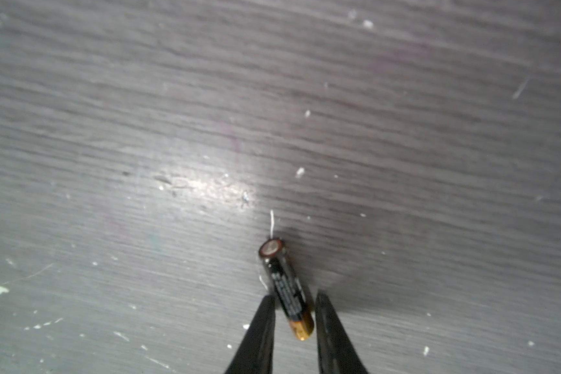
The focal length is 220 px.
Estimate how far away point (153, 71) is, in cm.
6.4
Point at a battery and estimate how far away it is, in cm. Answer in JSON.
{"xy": [273, 250], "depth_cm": 7.7}
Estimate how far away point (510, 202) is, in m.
0.070
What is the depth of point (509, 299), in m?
0.087
